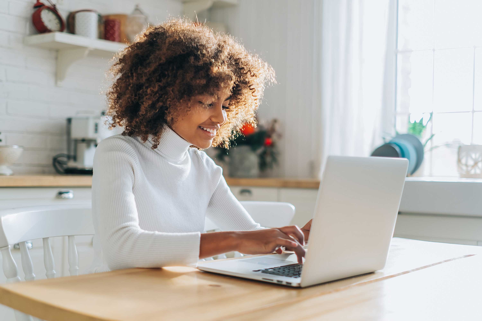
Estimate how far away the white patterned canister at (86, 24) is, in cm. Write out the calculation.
Edges: (90, 10), (90, 38)
Actual size ≈ 15.7 cm
Size in pixels = 38 − 10 = 28 px
Focal length ≈ 480 px
Distance = focal length × actual size ÷ size in pixels = 480 × 15.7 ÷ 28 = 269.1 cm
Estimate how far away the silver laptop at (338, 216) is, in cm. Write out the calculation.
Edges: (199, 262), (382, 268)
Actual size ≈ 29.9 cm
Size in pixels = √((382 − 199)² + (268 − 262)²) = 183 px
Distance = focal length × actual size ÷ size in pixels = 480 × 29.9 ÷ 183 = 78.4 cm
